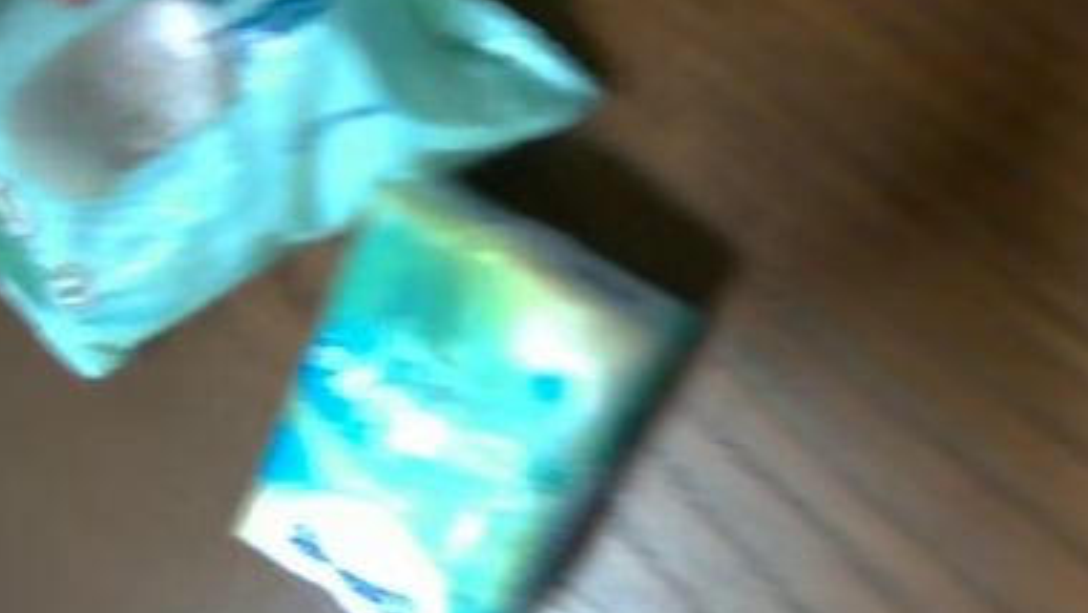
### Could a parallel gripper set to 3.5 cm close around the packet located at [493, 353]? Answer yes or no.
no

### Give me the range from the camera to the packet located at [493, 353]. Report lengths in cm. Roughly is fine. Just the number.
14

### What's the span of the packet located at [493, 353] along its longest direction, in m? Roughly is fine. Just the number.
0.07

